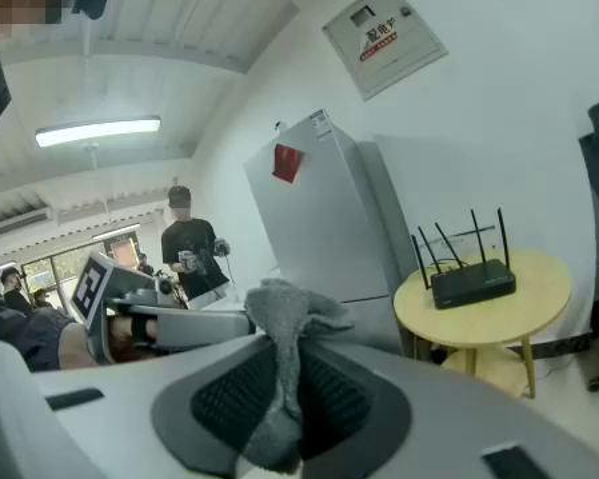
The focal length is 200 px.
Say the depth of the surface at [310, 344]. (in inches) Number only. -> 3.6
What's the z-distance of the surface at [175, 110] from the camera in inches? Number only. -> 76.8
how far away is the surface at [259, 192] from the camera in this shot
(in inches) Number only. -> 40.6
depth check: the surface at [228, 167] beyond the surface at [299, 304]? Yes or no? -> Yes
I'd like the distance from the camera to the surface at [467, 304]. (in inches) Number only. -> 19.1
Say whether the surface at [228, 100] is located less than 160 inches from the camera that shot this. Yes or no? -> Yes
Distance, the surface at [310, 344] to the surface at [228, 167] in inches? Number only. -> 97.6
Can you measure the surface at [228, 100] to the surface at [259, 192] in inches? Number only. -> 68.9
